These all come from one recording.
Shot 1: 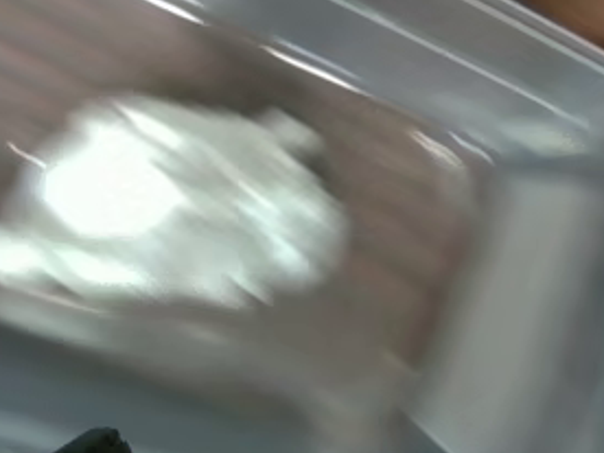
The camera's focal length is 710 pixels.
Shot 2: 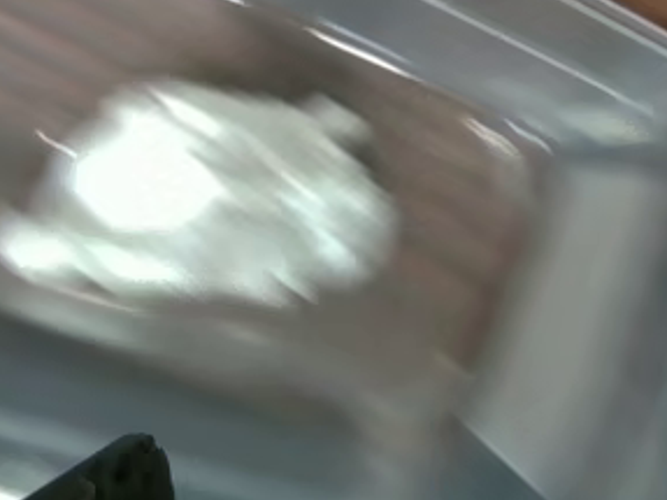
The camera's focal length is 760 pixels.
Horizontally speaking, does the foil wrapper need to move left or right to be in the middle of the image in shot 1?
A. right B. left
A
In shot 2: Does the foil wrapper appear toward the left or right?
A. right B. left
B
